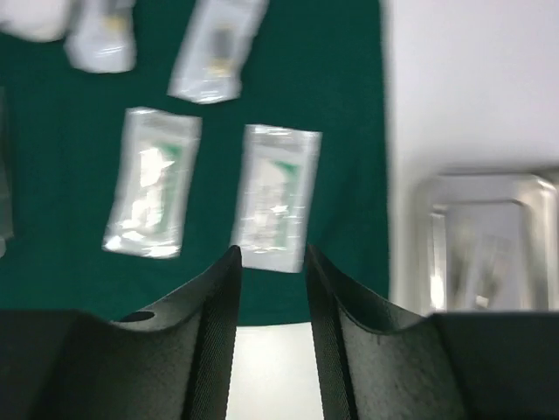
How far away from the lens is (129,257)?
1.000ft

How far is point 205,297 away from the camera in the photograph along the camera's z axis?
8.9cm

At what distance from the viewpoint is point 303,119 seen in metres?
0.308

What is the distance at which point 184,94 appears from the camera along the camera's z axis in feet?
0.994

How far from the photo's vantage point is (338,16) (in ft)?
1.010

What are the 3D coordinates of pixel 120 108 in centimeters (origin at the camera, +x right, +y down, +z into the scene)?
(-14.0, -8.9, 30.2)

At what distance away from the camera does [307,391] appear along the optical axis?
1.035ft

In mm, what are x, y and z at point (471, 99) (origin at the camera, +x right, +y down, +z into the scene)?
(185, -103, 317)

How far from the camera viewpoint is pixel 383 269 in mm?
313

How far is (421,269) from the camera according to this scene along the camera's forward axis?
0.317 metres

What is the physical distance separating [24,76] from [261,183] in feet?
0.762

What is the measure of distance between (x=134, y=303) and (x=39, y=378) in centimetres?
30.4

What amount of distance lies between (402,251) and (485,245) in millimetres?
81

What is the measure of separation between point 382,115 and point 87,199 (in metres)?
0.279

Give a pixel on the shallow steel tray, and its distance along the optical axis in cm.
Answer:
(489, 185), 31.7 cm
